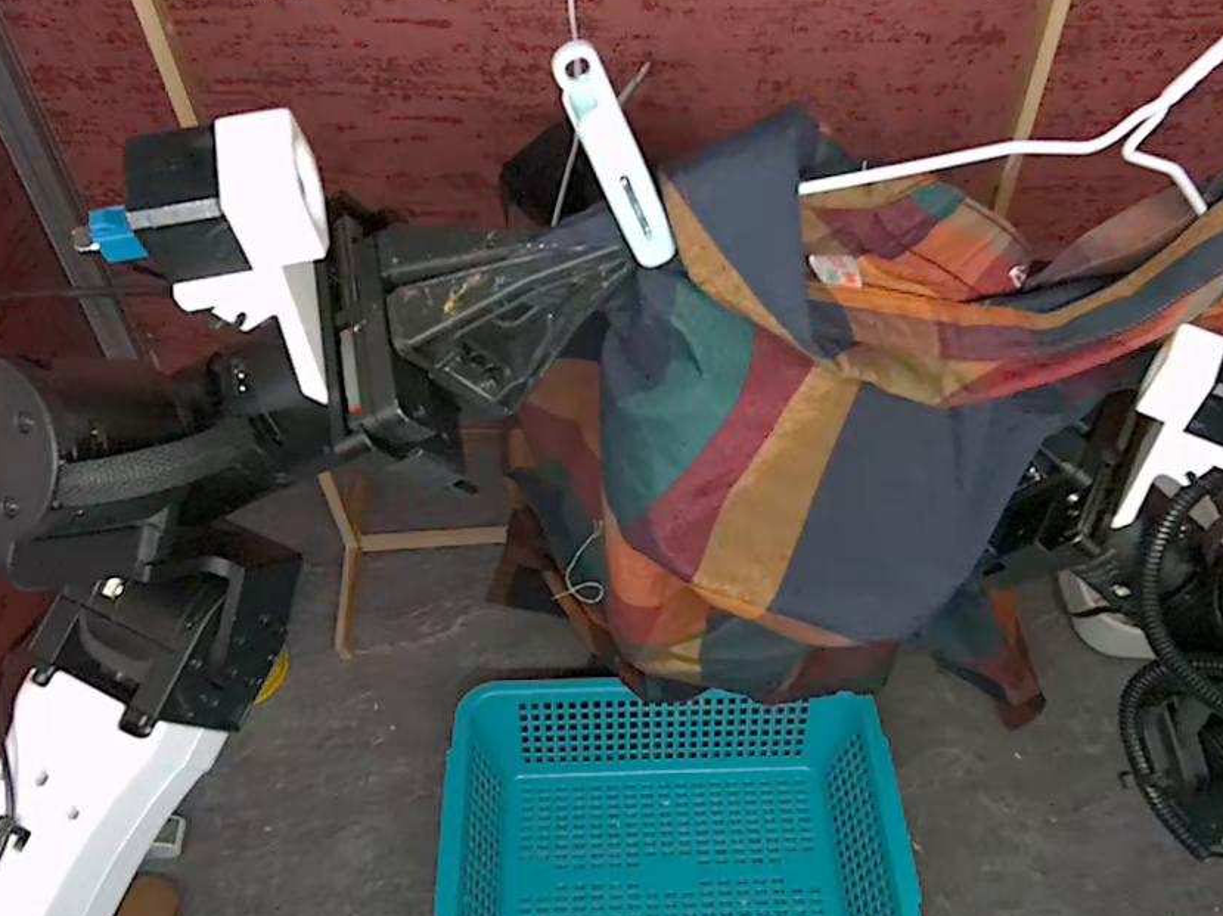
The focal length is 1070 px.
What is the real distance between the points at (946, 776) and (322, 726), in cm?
57.7
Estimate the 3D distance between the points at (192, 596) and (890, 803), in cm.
60.4
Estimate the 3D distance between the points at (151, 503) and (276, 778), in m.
0.668
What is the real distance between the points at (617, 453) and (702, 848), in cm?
59.7
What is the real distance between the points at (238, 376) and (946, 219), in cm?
26.3
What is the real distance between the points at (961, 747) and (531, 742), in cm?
39.7
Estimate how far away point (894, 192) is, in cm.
38.5
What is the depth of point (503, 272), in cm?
34.0
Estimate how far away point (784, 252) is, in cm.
33.2
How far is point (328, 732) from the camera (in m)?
0.991
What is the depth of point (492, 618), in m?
1.076
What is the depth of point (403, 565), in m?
1.116
